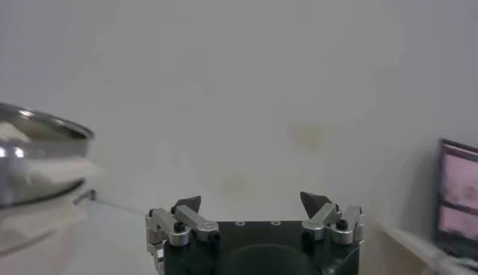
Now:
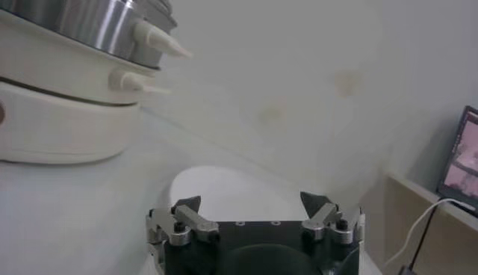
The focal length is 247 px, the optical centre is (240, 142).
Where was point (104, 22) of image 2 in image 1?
out of view
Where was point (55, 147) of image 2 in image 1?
out of view
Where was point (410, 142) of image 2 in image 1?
[393, 185]
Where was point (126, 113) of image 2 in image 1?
[32, 249]
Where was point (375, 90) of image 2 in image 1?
[340, 138]
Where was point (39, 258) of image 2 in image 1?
out of view
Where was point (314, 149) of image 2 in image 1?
[290, 212]
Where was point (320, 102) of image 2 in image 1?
[285, 162]
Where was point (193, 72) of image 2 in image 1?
[149, 155]
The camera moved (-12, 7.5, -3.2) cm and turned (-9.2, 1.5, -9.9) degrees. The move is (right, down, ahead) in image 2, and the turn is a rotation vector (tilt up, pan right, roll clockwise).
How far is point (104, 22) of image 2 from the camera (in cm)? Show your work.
In image 1: out of view, so can't triangulate
Depth by eye ≈ 24.8 cm
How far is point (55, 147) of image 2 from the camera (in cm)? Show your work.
In image 1: out of view, so can't triangulate
Depth by eye ≈ 27.3 cm
